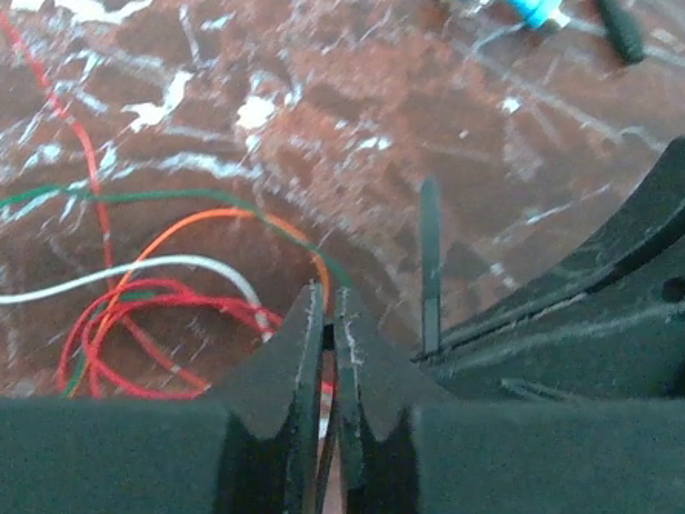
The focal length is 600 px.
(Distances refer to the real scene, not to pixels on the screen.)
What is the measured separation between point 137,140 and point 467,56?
21.7 centimetres

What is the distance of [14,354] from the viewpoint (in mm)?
210

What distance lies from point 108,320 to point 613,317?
0.17 metres

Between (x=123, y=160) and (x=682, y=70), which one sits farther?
(x=682, y=70)

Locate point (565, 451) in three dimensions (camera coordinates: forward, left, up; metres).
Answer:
(0.033, -0.012, -0.011)

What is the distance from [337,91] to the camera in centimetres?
31.9

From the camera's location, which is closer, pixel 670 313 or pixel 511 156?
pixel 670 313

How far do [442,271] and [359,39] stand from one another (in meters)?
0.14

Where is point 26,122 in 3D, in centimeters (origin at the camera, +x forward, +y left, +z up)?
(24.2, 13.0, 5.6)

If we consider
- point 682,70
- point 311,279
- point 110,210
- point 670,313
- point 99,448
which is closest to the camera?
point 99,448

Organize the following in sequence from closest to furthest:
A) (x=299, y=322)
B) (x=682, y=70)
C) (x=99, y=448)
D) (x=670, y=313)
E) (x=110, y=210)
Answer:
(x=99, y=448) → (x=299, y=322) → (x=670, y=313) → (x=110, y=210) → (x=682, y=70)

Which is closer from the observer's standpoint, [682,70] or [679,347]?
[679,347]

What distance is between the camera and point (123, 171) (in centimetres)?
25.2

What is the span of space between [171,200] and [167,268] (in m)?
0.03

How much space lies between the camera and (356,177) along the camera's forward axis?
0.987 feet

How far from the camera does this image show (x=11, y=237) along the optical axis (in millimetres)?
223

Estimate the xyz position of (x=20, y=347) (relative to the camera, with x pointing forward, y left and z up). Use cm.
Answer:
(21.1, 11.4, -3.2)

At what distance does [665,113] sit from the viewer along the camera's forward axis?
44.1 centimetres

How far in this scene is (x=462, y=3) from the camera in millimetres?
368

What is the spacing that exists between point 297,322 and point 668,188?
0.11m

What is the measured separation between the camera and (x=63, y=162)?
242 mm

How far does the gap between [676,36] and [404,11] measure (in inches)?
10.85

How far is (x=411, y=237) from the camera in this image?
301mm
